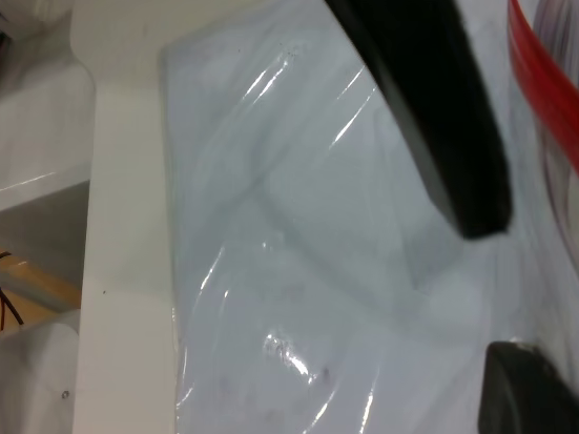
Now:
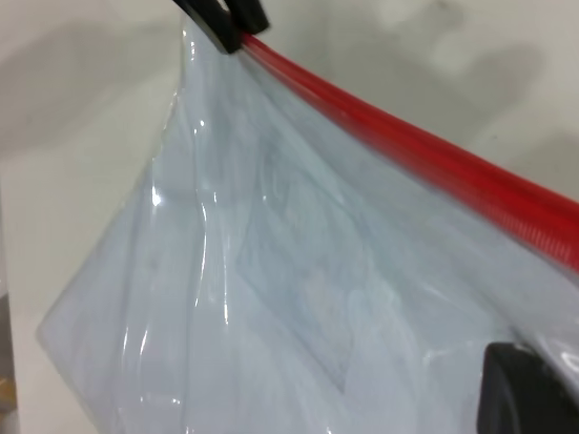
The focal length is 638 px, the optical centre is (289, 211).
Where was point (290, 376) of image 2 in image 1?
out of view
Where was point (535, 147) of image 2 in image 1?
out of view
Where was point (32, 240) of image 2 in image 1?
[125, 195]
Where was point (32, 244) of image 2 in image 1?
[124, 200]
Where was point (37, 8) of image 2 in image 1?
out of view
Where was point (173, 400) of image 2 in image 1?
out of view
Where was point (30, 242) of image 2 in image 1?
[123, 197]
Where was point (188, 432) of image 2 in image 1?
out of view
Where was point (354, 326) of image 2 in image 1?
out of view
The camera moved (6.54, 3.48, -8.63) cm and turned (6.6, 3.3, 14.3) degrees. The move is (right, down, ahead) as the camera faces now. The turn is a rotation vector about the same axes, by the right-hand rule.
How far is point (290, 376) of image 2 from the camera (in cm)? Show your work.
Match in image 1: out of view, so can't triangulate
Depth ≈ 29.2 cm
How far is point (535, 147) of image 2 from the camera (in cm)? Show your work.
Match in image 1: out of view, so can't triangulate
Depth ≈ 26.6 cm
